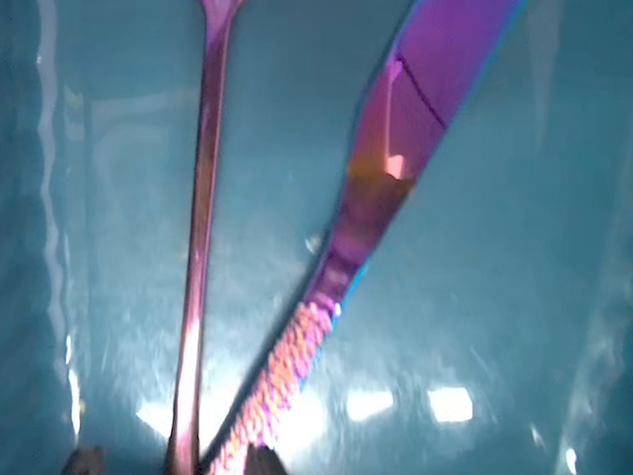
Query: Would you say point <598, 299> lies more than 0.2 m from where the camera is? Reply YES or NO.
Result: NO.
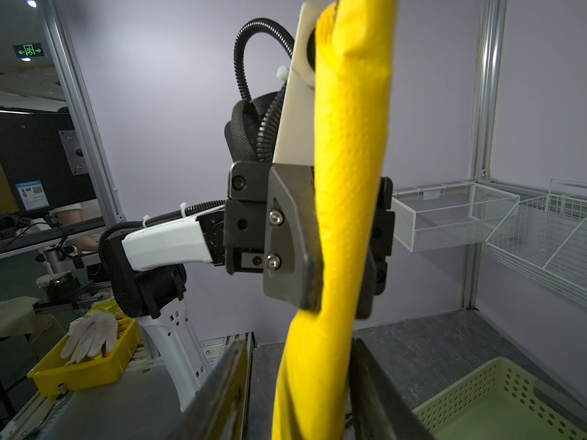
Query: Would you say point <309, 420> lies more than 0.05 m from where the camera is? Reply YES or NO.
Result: YES.
